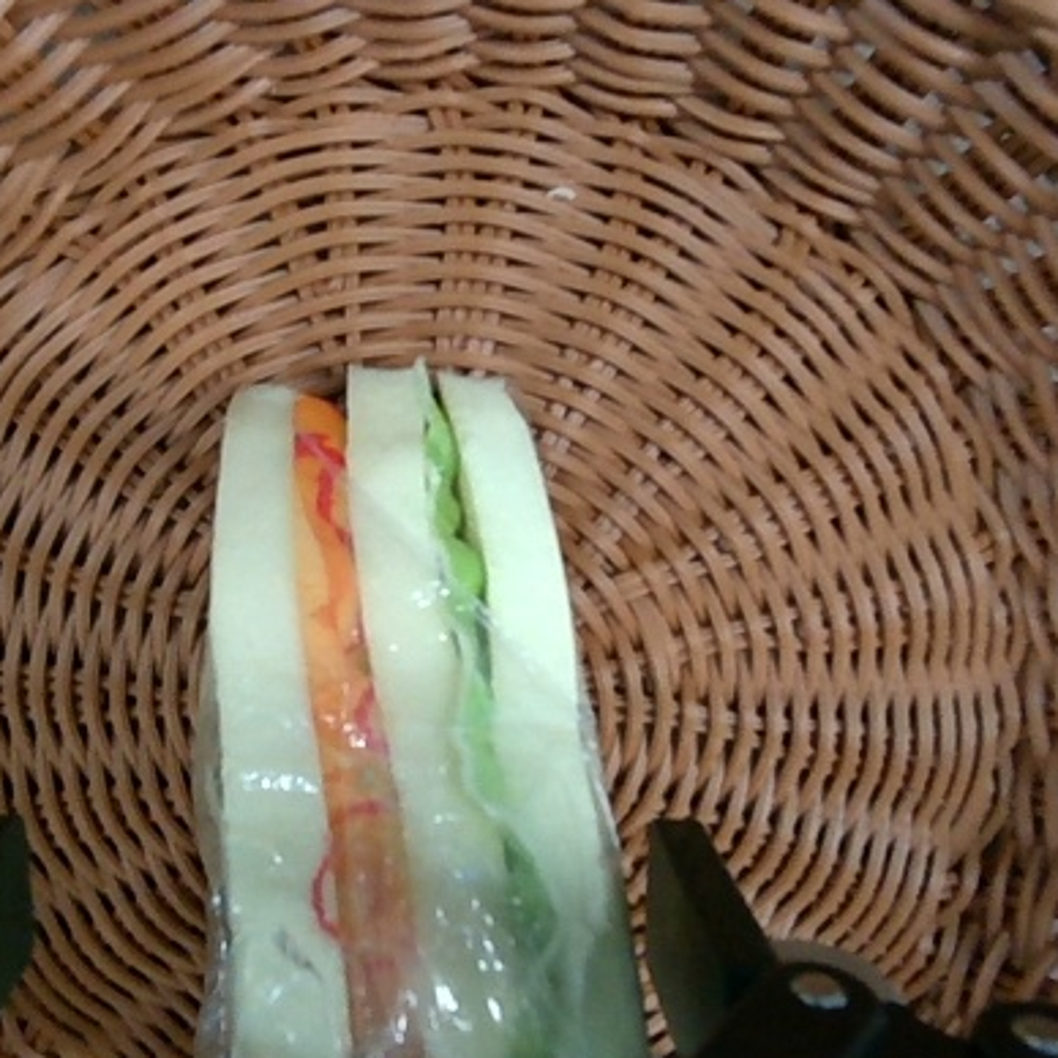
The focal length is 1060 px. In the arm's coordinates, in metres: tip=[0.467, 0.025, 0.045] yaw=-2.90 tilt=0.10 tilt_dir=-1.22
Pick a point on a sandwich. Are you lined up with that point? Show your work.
Sandwich: pixel (404, 756)
Spot straight below the gripper: (346, 838)
Error right in the image ~ 0.009 m
Error up in the image ~ 0.021 m
Image right, in the arm's axes = (cos(yaw), sin(yaw)) = (cos(-2.90), sin(-2.90)) = (-0.971, -0.239)
Image up, in the arm's axes = (-sin(yaw), cos(yaw)) = (0.239, -0.971)
Move = error right * image right + error up * image up = 0.009 * (-0.971, -0.239) + 0.021 * (0.239, -0.971) = (-0.004, -0.023) m
New position = tip + move = (0.467, 0.025) + (-0.004, -0.023) = (0.463, 0.002) m
Distance to move = sqrt((-0.004)**2 + (-0.023)**2) = 0.023 m
Lined up (within 0.02 m)? 0.023 >= 0.02, so no
